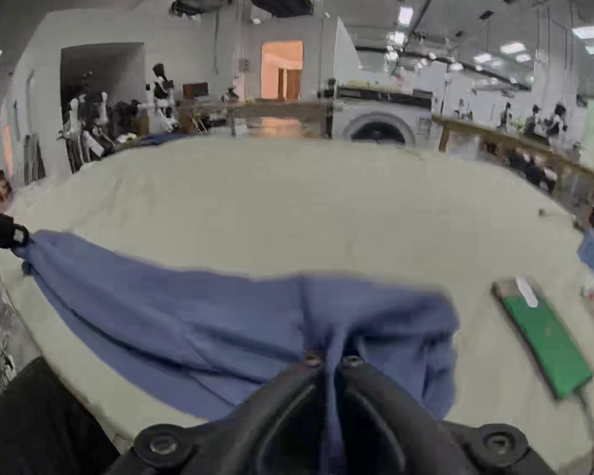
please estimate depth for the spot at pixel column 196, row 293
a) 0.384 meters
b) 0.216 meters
b) 0.216 meters
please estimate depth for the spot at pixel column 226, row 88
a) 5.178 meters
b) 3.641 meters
a) 5.178 meters
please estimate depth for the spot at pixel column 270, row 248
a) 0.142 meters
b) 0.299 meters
b) 0.299 meters
